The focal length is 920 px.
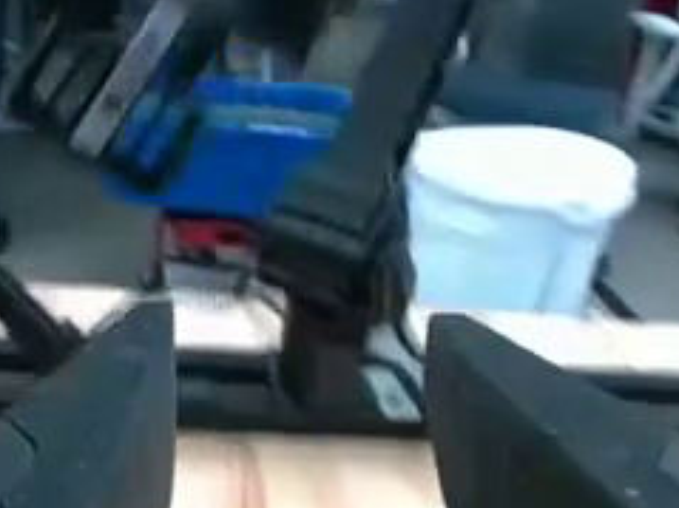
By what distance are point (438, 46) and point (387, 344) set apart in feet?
0.64

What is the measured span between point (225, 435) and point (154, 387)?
492mm

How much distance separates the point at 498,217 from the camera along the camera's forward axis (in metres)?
1.72

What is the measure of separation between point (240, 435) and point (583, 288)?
146.9cm

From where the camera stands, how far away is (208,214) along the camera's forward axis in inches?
80.95

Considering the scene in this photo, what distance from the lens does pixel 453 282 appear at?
71.39 inches

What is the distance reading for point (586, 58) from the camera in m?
2.91

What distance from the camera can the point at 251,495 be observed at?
519 mm

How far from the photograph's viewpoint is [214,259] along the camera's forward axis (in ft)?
6.98

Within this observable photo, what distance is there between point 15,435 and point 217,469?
0.48m

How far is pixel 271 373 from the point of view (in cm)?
60.6

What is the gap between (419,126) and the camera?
0.58 metres

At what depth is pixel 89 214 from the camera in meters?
2.64

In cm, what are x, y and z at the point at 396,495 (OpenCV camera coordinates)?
(2.9, 13.7, 54.4)

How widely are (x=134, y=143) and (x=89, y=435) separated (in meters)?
0.21

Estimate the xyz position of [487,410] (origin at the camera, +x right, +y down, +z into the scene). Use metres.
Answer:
(0.013, 0.014, 0.090)

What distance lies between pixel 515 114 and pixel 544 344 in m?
2.09

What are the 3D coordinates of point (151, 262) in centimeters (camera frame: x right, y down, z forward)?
(-46.3, 2.0, 220.6)
